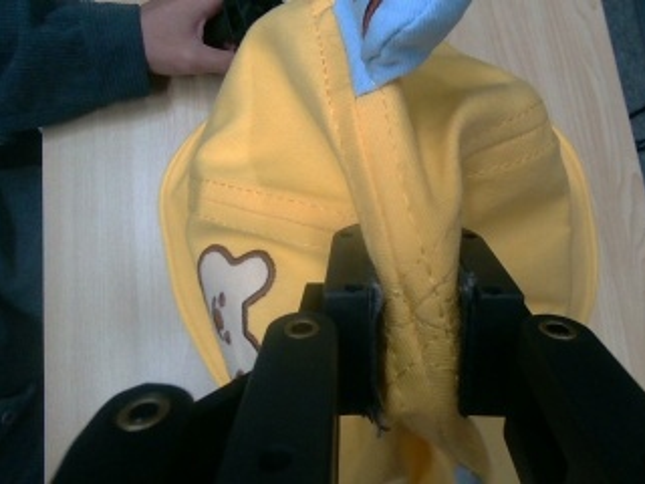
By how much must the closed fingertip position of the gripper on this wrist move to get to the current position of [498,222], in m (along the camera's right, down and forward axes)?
(0.045, -0.013, 0.041)

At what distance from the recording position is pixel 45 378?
0.391 metres

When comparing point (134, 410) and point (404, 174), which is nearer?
point (134, 410)

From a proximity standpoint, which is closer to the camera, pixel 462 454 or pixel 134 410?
pixel 134 410

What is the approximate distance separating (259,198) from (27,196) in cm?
43.4

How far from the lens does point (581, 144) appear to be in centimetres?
44.6

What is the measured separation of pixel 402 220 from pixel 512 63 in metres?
0.462

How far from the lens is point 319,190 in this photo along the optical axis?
0.399 ft

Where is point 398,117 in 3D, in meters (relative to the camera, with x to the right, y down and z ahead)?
(0.015, -0.024, 0.083)

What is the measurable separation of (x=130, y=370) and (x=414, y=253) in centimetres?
37.6

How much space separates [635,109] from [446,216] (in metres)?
1.391

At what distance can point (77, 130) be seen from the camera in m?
0.430

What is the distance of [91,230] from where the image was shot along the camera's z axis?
16.26 inches

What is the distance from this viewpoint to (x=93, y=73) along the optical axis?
0.395 meters

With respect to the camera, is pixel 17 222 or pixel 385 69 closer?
pixel 385 69

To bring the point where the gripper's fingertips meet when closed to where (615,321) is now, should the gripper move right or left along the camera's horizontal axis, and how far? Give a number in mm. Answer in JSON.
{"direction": "right", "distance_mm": 276}

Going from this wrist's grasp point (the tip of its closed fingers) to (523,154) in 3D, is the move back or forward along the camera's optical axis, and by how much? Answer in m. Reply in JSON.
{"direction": "forward", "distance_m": 0.024}

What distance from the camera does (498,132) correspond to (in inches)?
4.93

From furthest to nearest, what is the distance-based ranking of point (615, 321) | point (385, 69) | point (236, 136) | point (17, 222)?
1. point (17, 222)
2. point (615, 321)
3. point (236, 136)
4. point (385, 69)

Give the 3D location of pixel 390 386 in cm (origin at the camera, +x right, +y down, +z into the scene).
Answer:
(1.4, 2.9, 8.7)

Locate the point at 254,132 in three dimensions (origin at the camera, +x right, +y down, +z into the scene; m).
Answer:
(-0.020, -0.033, 0.135)

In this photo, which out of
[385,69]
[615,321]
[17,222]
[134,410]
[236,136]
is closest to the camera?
[134,410]

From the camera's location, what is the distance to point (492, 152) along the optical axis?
0.128 m

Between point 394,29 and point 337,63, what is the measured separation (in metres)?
0.016

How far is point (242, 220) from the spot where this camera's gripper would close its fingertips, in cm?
5.1

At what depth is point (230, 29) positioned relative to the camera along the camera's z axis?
37.6 cm

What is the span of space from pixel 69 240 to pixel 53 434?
164 millimetres
